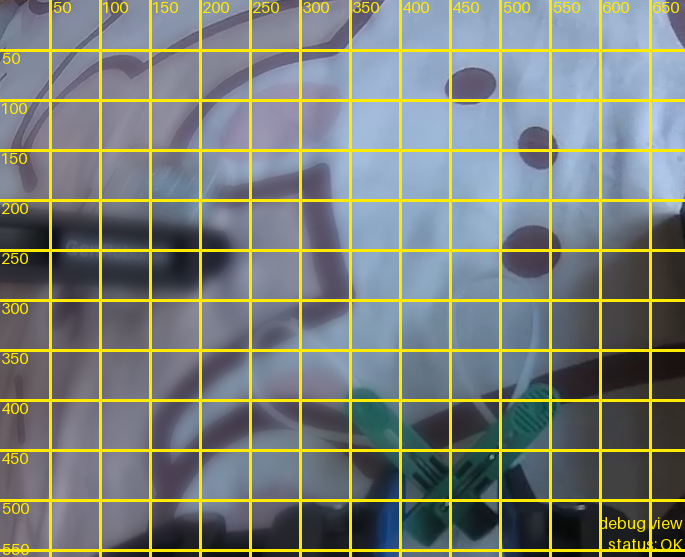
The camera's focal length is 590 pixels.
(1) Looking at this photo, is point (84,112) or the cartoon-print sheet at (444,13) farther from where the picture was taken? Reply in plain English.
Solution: The more distant is point (84,112).
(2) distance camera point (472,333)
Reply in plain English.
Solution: Close to 19.7 cm.
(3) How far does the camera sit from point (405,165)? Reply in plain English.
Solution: Roughly 23.4 cm from the viewpoint.
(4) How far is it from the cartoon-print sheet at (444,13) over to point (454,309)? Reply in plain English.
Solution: That's roughly 15.0 cm.
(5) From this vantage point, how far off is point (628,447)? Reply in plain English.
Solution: About 16.5 cm from the camera.
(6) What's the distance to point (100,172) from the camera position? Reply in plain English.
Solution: It's 30.7 cm away.
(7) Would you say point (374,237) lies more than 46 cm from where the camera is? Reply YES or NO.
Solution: NO
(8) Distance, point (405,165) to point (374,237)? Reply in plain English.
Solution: About 3.3 cm, straight-line.
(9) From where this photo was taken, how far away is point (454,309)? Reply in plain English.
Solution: It's about 20.3 cm away.
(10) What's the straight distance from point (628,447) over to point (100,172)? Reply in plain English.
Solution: Straight line: 28.5 cm.
